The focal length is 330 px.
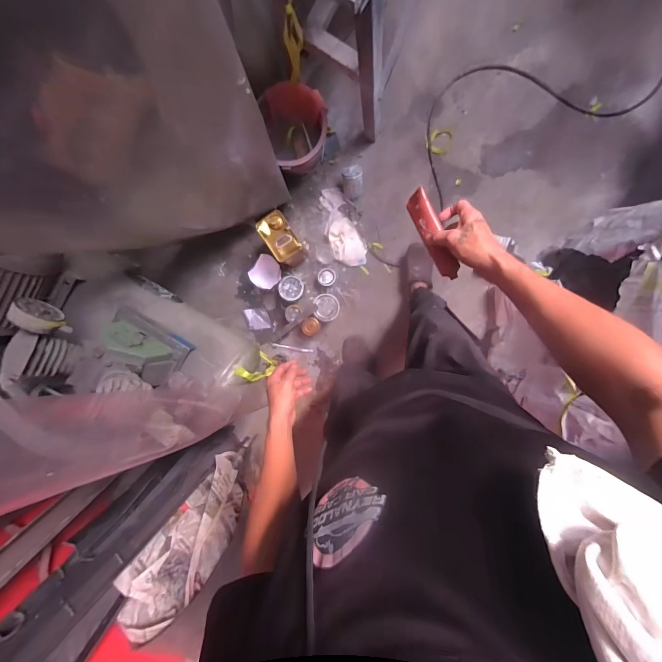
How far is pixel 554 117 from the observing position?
1216mm

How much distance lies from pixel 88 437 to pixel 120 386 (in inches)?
4.83

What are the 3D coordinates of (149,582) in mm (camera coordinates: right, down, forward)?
(-551, 756, 1022)

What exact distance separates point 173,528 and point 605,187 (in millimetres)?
1975

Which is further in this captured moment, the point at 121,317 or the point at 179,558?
the point at 179,558

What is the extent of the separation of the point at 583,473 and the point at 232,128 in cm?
100.6

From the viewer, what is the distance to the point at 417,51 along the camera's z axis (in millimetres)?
1279

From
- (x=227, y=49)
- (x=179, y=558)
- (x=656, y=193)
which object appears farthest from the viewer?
(x=656, y=193)

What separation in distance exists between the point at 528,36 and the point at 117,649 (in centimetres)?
258.2

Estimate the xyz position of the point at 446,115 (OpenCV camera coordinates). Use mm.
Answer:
(447, -840, 1265)

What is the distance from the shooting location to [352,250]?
1.345 metres

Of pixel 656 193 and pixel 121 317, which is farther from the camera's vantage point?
pixel 656 193

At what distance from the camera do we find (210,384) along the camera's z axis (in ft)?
3.224

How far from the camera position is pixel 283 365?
2.388ft

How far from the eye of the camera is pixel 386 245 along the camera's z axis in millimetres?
1357

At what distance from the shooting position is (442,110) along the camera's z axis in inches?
50.03

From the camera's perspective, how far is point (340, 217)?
1.323 m

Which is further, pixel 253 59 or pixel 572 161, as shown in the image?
pixel 572 161

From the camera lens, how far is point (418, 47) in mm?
1277

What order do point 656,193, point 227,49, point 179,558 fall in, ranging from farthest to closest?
point 656,193
point 179,558
point 227,49

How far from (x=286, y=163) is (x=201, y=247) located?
1.669 feet

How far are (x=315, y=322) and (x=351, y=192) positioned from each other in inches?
20.89

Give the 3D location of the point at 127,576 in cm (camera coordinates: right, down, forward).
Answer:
(-61.2, 73.5, 101.4)
